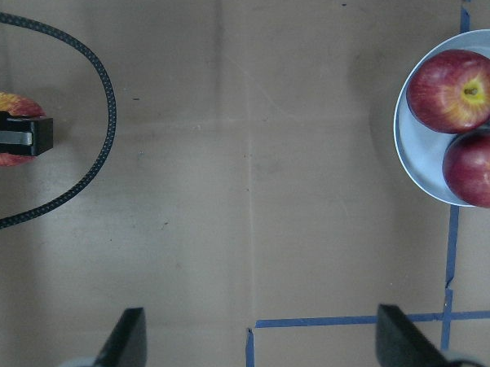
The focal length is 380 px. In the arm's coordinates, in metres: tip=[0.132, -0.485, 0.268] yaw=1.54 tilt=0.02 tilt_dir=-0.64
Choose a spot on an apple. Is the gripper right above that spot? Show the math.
Apple: pixel (449, 89)
Spot straight below the gripper: (244, 205)
Gap right in the image ≈ 0.183 m
Gap up in the image ≈ 0.117 m
Image right, in the arm's axes = (cos(yaw), sin(yaw)) = (cos(1.54), sin(1.54)) = (0.031, 1.000)
Image up, in the arm's axes = (-sin(yaw), cos(yaw)) = (-1.000, 0.031)
Move = gap right × image right + gap up × image up = 0.183 × (0.031, 1.000) + 0.117 × (-1.000, 0.031) = (-0.111, 0.187) m
New position = tip + move = (0.132, -0.485) + (-0.111, 0.187) = (0.021, -0.298) m
Distance to move = √((-0.111)² + 0.187²) = 0.217 m
Lined up (within 0.02 m)? 0.217 ≥ 0.02, so no
